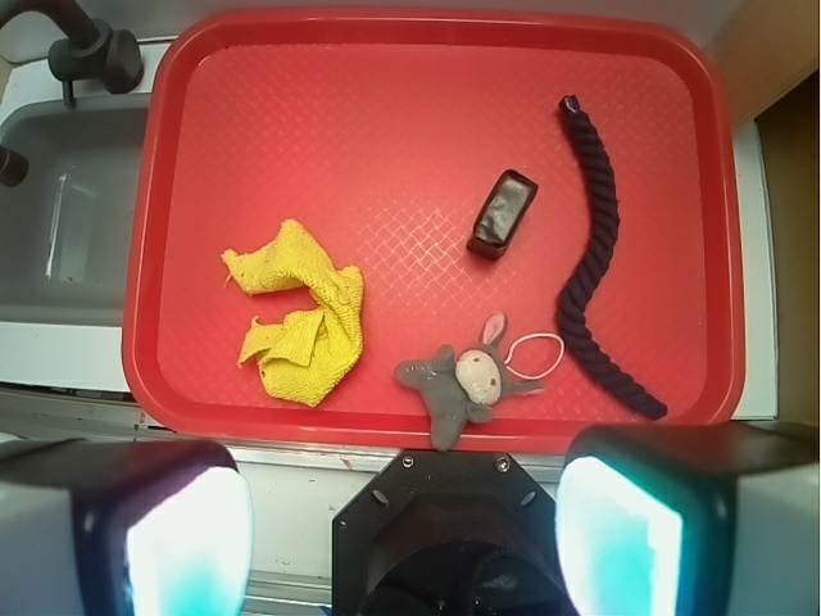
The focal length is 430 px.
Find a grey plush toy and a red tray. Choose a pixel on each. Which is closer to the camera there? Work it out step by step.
Grey plush toy: pixel (459, 390), depth: about 26.4 cm
Red tray: pixel (368, 125), depth: about 30.5 cm
Depths: 26.4 < 30.5
Closer to the camera: grey plush toy
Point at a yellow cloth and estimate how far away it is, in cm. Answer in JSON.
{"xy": [305, 353], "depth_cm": 27.2}
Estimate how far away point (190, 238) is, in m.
0.300
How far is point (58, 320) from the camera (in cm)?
31.5
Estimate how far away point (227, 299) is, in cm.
29.4
